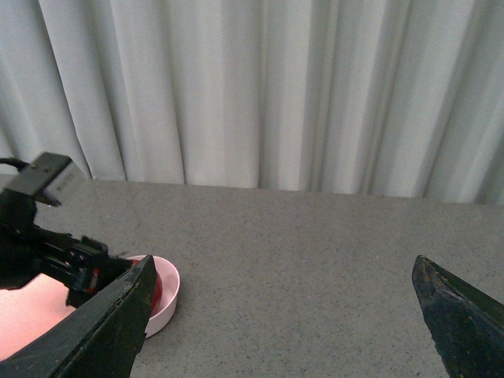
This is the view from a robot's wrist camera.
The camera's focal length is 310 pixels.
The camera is 35.4 cm above the table.
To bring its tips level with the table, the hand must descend 28.3 cm.
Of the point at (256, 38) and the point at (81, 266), the point at (81, 266) is lower.
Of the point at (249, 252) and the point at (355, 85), the point at (355, 85) is higher.
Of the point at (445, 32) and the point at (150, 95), the point at (445, 32) is higher.
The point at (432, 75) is 24.8 cm above the table.
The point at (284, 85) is 22.2 cm above the table.
